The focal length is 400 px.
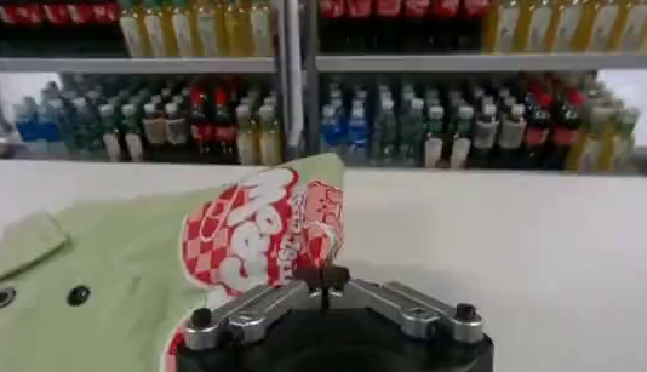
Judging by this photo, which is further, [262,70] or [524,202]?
[262,70]

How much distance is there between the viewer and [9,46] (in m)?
1.146

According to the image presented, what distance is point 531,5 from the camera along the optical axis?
991mm

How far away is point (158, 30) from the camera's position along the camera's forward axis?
3.565ft

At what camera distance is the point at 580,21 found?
100.7 cm

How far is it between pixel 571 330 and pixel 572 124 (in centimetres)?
102.6

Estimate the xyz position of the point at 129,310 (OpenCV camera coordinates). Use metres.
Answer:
(-0.135, 0.086, 0.272)

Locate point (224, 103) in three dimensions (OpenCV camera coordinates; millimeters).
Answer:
(-293, -242, 1178)

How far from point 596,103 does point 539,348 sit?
1109mm

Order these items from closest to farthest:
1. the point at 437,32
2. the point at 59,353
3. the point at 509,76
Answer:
the point at 59,353 → the point at 437,32 → the point at 509,76

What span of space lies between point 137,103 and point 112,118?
0.089m

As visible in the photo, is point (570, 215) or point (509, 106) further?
point (509, 106)

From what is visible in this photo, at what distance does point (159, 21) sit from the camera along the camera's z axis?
1.076 meters

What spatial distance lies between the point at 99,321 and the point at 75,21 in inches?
43.99

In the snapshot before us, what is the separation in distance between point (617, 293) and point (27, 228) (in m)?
0.484

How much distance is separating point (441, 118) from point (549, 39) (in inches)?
12.65

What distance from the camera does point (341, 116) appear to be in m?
1.186

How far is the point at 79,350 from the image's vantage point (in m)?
0.251

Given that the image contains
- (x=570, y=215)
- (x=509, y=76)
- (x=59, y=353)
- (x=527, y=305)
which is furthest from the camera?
(x=509, y=76)

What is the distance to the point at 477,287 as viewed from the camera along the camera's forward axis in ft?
0.979

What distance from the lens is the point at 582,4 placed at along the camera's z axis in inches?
38.81

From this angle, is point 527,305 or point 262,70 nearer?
point 527,305

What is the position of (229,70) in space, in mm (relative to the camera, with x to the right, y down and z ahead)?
(-262, -318, 1105)
